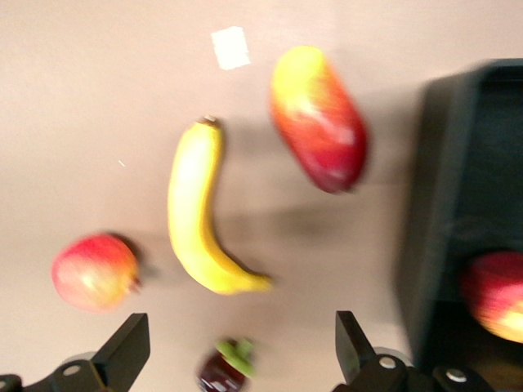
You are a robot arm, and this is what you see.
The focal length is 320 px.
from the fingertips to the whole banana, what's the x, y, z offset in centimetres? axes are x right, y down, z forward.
[-5.4, -4.1, 14.2]
